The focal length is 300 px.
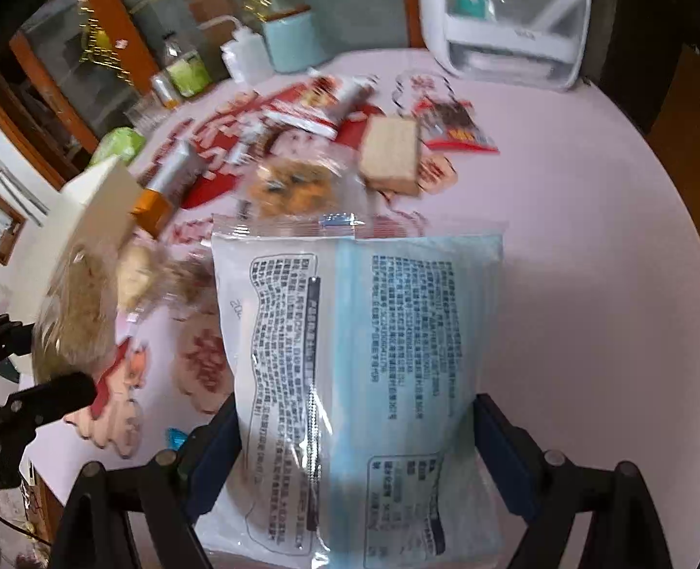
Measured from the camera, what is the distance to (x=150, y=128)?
507mm

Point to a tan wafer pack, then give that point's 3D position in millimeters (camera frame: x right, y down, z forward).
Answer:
[390, 153], at (40, -133, 277)

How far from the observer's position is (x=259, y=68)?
45.0cm

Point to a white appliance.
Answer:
(509, 29)

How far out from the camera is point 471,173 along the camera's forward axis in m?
0.27

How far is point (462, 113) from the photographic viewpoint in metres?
0.29

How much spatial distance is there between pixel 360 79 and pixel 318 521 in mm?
446

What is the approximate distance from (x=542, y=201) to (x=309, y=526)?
30.9cm

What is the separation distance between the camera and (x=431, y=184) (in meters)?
0.27

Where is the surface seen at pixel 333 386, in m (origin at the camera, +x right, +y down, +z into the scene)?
(-0.005, 0.031, 0.088)

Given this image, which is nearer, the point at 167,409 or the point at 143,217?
the point at 167,409

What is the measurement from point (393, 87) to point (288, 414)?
448 mm

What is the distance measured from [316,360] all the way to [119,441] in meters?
0.29

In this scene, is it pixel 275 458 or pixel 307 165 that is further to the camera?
pixel 307 165

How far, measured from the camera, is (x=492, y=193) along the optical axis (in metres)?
0.25

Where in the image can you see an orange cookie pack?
(291,189)

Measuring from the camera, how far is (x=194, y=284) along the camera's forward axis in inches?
9.18

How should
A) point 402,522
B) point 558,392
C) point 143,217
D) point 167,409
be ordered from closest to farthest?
point 402,522 → point 558,392 → point 167,409 → point 143,217

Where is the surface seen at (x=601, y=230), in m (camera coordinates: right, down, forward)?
(0.250, -0.063, 0.215)

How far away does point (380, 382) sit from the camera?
0.290 ft

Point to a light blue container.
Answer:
(293, 39)
